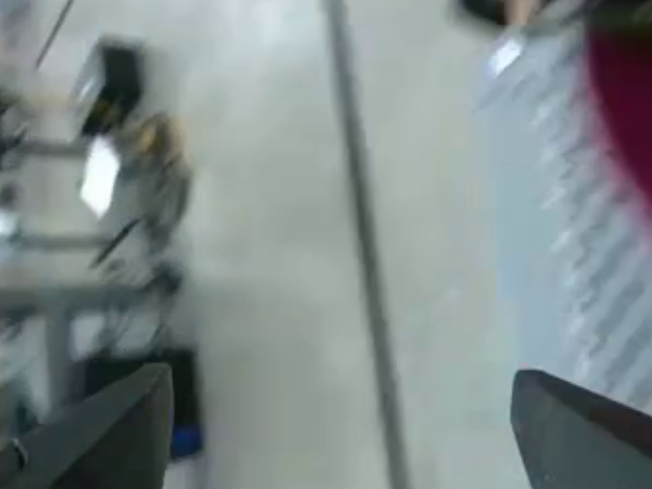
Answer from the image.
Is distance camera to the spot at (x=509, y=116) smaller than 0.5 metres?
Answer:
yep
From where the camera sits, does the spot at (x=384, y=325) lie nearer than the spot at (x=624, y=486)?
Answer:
nope
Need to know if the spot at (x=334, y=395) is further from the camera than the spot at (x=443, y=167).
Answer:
yep
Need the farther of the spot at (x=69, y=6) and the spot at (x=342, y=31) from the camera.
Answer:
the spot at (x=69, y=6)
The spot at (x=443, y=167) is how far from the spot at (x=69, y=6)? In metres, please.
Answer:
roughly 3.33 metres
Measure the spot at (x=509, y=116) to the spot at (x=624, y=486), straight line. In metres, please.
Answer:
roughly 0.20 metres
